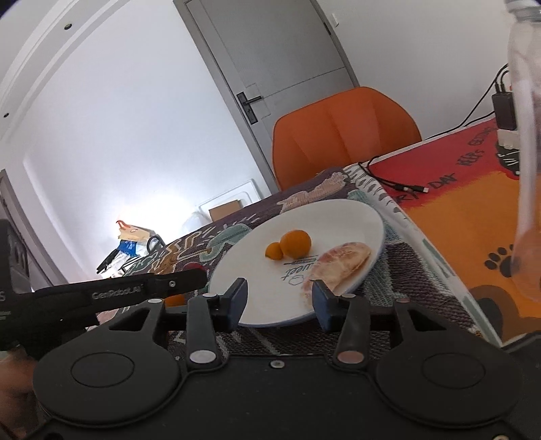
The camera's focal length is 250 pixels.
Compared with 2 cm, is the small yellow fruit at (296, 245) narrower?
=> no
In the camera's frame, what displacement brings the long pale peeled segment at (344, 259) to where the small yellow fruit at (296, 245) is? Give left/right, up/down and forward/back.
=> left: 4.5 cm, up: 1.0 cm, forward: 5.3 cm
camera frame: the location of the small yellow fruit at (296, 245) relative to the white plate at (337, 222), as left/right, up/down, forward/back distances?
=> left: 5.3 cm, down: 2.7 cm, back: 1.5 cm
